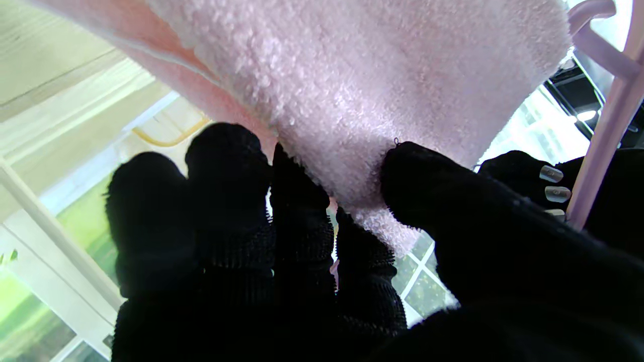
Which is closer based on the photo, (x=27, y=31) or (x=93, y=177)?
(x=27, y=31)

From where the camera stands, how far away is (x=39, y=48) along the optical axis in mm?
238

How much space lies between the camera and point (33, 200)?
0.28 metres

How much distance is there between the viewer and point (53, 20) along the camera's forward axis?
0.749 feet

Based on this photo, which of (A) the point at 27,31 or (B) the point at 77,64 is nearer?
(A) the point at 27,31

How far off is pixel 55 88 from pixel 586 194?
45.7 cm

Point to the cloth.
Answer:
(352,100)

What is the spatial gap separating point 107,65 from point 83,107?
0.219ft

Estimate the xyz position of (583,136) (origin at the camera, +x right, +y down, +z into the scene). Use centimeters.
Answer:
(84.5, -14.3, 84.0)

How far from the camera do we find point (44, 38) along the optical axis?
234 mm

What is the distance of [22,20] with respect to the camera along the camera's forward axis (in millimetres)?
209

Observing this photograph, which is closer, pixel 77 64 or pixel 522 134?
pixel 77 64

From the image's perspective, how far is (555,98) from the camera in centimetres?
84.0

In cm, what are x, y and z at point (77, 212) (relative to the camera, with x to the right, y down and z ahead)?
(-42.1, 5.5, 49.0)

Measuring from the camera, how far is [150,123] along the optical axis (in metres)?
0.54

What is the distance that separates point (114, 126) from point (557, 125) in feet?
3.68

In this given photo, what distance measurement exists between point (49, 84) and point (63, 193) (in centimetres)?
30.6

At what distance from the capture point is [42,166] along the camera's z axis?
0.38 m
